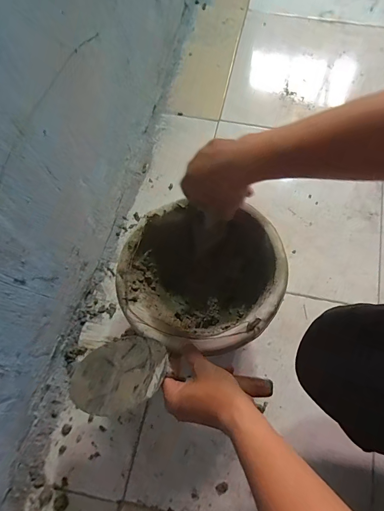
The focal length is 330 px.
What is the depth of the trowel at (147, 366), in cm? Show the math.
Opposite edges: (74, 404), (270, 380)
True size ≈ 26.4 cm
Size in pixels = √((270 - 74)² + (404 - 380)²) = 197 px
Distance = focal length × true size / size in pixels = 330 × 26.4 / 197 = 44.2 cm
